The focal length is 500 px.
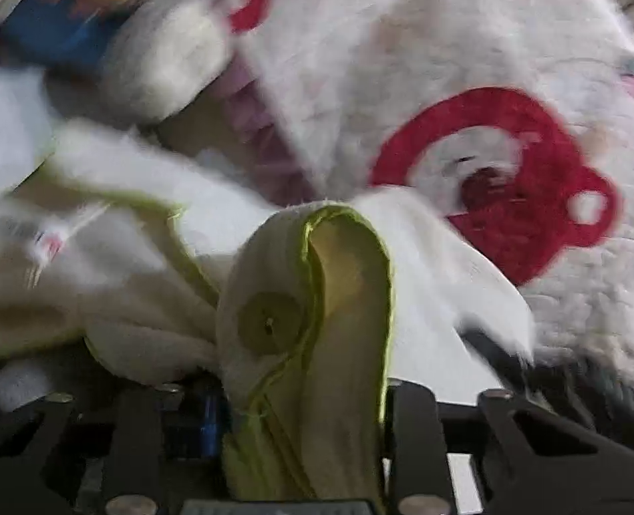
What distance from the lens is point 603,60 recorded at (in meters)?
0.454

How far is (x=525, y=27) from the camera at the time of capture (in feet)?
1.513

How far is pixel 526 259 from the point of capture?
45.8 centimetres

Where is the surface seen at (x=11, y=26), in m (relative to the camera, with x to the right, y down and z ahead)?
(-0.260, -0.201, 0.336)

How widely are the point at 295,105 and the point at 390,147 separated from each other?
10.8 cm

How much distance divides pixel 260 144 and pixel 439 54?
0.217 meters

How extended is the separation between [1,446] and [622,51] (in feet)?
2.036

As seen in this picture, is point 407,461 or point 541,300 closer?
point 407,461

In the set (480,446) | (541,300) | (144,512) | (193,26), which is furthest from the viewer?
(541,300)

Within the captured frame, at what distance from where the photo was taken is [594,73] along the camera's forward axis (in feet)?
1.488

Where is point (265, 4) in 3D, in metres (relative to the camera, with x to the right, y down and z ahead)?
(-0.048, -0.256, 0.456)

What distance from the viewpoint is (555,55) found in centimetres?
45.8

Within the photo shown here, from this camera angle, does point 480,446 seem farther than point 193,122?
No

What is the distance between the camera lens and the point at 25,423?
7.7 cm

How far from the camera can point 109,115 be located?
484mm

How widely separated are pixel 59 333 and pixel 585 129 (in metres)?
0.500

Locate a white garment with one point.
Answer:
[135, 208]

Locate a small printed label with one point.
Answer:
(23, 230)

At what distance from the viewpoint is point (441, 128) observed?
1.583ft
